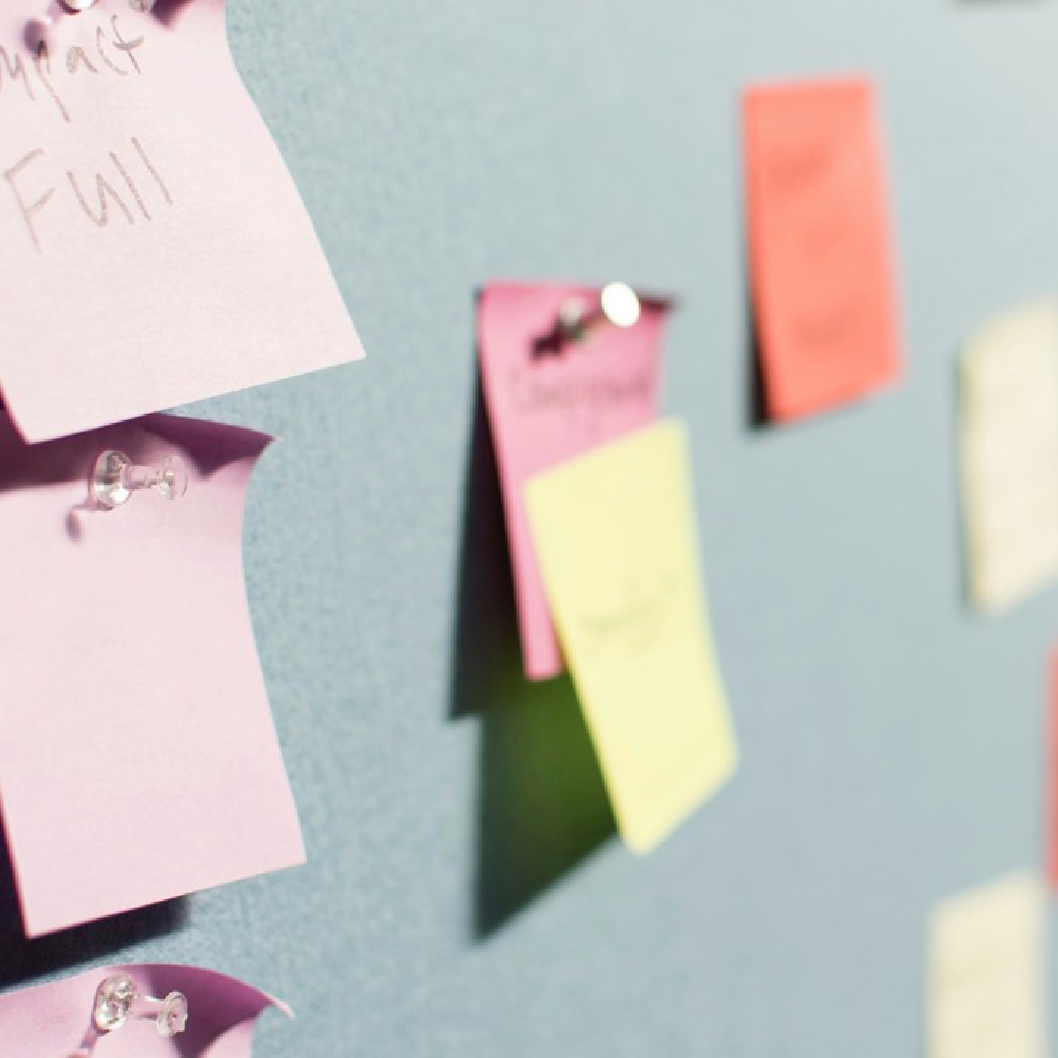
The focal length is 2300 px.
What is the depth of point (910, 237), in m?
0.537
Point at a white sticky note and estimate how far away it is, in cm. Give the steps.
Location: (1020, 456)
Endpoints: (1017, 603), (1024, 306)
Span in the image = √((1024 − 1017)² + (603 − 306)²) = 297 px
Real span ≈ 7.6 cm
Depth = focal length × real span / span in the image = 2300 × 7.6 / 297 = 58.9 cm
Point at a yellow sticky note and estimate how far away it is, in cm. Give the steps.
Location: (635, 625)
Endpoints: (604, 444), (669, 832)
Span in the image = √((669 − 604)² + (832 − 444)²) = 393 px
Real span ≈ 7.9 cm
Depth = focal length × real span / span in the image = 2300 × 7.9 / 393 = 46.2 cm
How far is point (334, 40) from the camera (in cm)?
39.9
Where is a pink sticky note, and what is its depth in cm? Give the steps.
Location: (116, 664)
Endpoints: (66, 440), (165, 898)
Span in the image = √((165 − 66)² + (898 − 440)²) = 469 px
Real span ≈ 7.5 cm
Depth = focal length × real span / span in the image = 2300 × 7.5 / 469 = 36.8 cm
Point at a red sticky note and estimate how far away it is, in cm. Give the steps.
Location: (819, 246)
Endpoints: (811, 84), (826, 407)
Span in the image = √((826 − 811)² + (407 − 84)²) = 323 px
Real span ≈ 7.1 cm
Depth = focal length × real span / span in the image = 2300 × 7.1 / 323 = 50.6 cm
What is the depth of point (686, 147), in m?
0.468
